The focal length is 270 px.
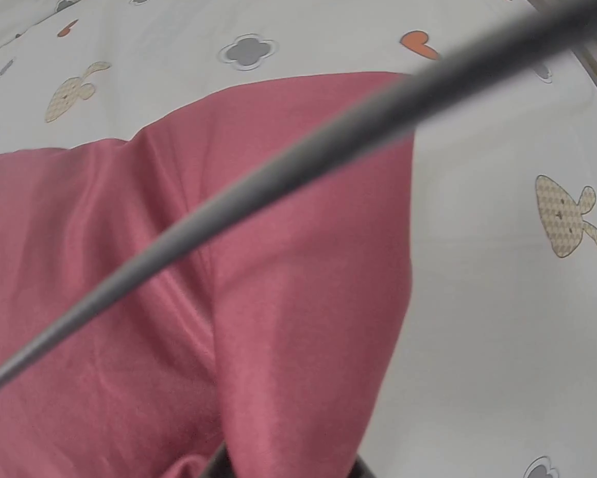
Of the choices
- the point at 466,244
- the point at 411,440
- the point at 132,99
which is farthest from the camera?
the point at 132,99

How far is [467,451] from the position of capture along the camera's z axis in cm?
10.7

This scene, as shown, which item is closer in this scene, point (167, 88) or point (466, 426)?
point (466, 426)

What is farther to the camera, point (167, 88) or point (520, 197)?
point (167, 88)

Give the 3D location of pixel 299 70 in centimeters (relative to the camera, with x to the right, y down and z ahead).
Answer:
(0.1, -12.5, 18.0)

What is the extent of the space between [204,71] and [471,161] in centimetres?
20.5

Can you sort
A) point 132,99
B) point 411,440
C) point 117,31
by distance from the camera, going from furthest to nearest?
point 117,31, point 132,99, point 411,440

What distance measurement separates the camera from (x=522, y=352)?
4.76 inches

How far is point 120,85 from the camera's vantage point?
18.5 cm

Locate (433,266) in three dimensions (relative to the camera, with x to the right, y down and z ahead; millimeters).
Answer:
(74, 15, 136)

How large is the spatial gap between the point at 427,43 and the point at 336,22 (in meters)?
0.082

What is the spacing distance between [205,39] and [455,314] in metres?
0.282

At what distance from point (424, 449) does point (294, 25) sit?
0.317 metres

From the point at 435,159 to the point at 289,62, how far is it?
5.04 inches

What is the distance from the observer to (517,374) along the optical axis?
0.117m

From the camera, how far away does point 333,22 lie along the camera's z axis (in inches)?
7.86

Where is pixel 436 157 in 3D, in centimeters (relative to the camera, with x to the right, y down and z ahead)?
(8.8, -5.2, 15.6)

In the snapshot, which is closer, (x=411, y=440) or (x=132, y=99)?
(x=411, y=440)

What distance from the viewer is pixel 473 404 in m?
0.115

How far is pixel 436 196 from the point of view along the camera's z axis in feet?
0.486

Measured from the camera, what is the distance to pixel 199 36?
0.654 ft

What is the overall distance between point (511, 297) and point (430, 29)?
24.1 cm

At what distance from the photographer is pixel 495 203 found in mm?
146
